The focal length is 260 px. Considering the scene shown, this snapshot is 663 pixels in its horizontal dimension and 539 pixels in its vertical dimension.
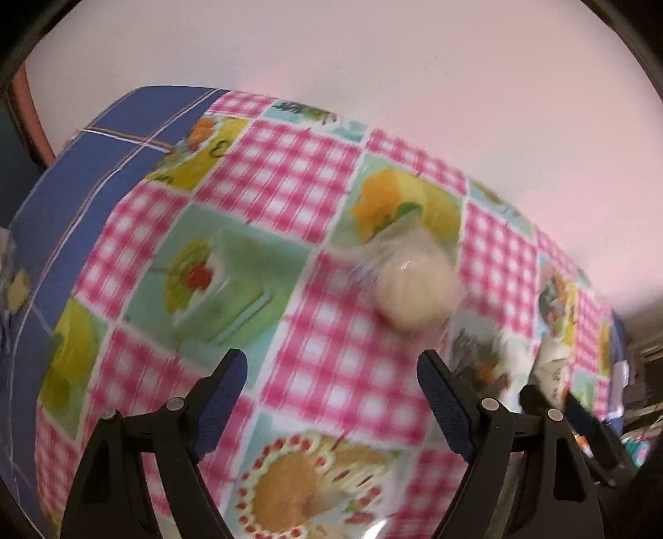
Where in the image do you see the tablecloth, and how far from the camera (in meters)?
(290, 174), 0.211 meters

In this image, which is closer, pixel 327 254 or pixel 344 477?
pixel 344 477

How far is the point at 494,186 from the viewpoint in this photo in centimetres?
24.8

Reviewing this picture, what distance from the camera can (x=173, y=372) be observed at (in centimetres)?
13.7

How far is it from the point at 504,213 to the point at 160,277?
352 millimetres

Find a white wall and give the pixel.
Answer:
[373,61]

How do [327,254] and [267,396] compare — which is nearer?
[267,396]

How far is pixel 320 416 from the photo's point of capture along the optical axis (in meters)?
0.148

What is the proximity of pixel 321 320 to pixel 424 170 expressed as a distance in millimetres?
189

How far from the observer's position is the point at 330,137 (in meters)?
0.229

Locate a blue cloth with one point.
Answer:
[103, 157]

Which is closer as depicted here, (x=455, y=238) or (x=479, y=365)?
(x=479, y=365)

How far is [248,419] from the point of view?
13.8 cm

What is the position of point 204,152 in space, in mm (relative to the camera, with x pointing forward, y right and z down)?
(207, -126, -132)

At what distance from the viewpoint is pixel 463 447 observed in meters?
0.062

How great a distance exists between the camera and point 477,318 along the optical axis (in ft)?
0.647

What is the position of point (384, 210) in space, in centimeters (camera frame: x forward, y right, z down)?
(21.3, 4.7, -6.5)

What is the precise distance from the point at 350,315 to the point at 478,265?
139mm

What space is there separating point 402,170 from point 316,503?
0.959 feet

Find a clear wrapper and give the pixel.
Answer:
[414, 286]

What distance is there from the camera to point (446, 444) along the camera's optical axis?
0.153m
